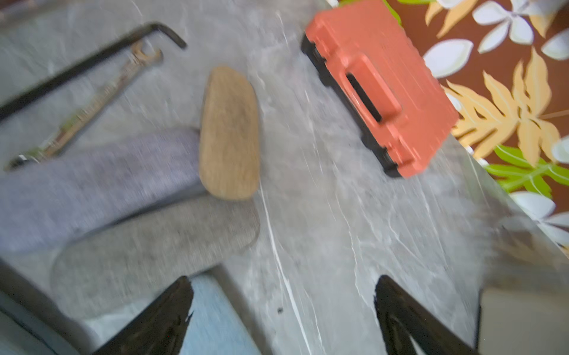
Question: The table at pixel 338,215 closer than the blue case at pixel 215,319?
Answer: no

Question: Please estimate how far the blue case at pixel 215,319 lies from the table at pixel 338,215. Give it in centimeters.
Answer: 18.6 centimeters

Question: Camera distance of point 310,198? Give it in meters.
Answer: 0.269 meters

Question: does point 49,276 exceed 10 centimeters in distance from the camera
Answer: yes

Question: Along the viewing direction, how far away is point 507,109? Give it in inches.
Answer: 15.6 inches

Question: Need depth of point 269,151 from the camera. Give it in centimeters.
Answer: 26.4 centimeters

